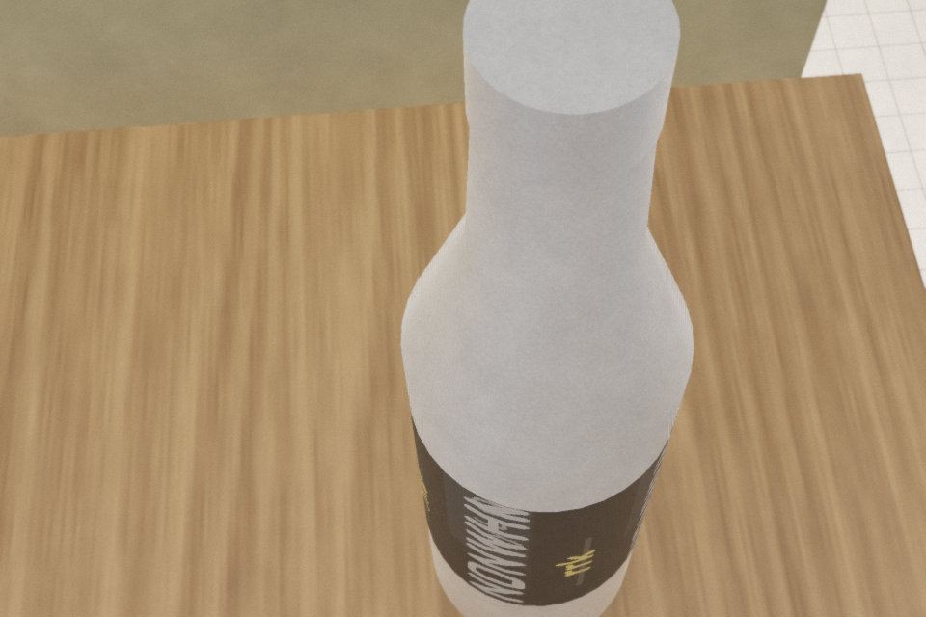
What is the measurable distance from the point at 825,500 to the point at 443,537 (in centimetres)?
13.4

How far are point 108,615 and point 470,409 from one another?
0.608 ft

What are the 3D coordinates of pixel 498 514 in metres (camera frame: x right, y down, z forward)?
(0.008, 0.044, 0.263)

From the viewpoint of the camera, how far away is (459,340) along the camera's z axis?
0.735 ft

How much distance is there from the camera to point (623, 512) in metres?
0.274

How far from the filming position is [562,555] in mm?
284

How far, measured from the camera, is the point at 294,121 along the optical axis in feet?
1.477

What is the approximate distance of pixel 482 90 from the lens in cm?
16.7

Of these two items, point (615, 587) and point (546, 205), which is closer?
point (546, 205)

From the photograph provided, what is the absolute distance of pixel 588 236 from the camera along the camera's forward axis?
0.189m

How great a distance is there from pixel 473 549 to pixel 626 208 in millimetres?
132

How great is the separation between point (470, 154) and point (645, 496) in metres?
0.122

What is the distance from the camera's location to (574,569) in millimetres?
296

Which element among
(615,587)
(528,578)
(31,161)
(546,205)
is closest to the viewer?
(546,205)

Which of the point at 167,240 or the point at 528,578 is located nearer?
the point at 528,578

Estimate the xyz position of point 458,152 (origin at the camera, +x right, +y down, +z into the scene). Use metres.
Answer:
(-0.002, -0.056, 0.442)

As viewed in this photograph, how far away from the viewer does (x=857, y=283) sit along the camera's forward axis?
16.22 inches

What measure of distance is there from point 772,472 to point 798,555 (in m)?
0.027

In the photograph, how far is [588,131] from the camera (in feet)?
0.542

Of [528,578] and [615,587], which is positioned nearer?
[528,578]

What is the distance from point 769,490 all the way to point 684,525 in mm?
29

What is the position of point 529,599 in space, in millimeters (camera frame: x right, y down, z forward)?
(17, 75, 316)

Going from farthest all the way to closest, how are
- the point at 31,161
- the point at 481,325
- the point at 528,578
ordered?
the point at 31,161
the point at 528,578
the point at 481,325
